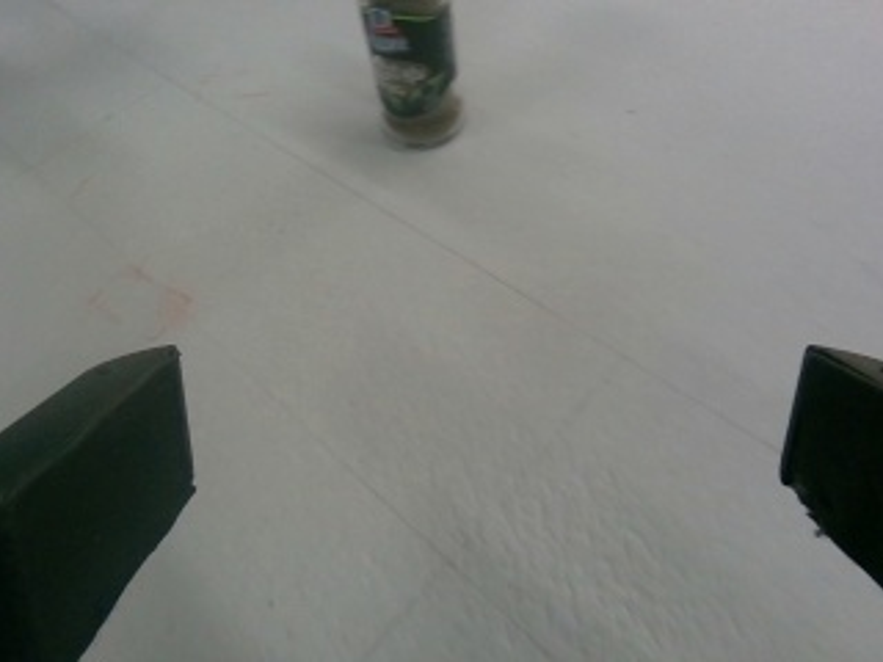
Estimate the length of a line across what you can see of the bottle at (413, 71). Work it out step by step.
Real size ~ 3.5 cm
Opposite edges: (376, 76), (456, 66)
Apparent size = sqrt((456 - 376)**2 + (76 - 66)**2) = 81 px
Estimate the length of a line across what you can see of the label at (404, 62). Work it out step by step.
Real size ~ 3.5 cm
Opposite edges: (375, 63), (455, 61)
Apparent size = sqrt((455 - 375)**2 + (63 - 61)**2) = 80 px
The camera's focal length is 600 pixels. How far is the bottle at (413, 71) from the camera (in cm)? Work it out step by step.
Distance from the camera = focal length * real size / apparent size = 600 * 3.5 / 81 = 25.9 cm
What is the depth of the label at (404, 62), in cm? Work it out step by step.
Distance from the camera = focal length * real size / apparent size = 600 * 3.5 / 80 = 26.2 cm
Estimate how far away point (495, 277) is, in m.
0.240
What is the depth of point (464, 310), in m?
0.233
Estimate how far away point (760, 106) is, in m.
0.277
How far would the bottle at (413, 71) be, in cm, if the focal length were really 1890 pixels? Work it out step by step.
Distance from the camera = focal length * real size / apparent size = 1890 * 3.5 / 81 = 81.7 cm
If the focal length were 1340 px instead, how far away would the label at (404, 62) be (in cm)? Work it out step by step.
Distance from the camera = focal length * real size / apparent size = 1340 * 3.5 / 80 = 58.6 cm
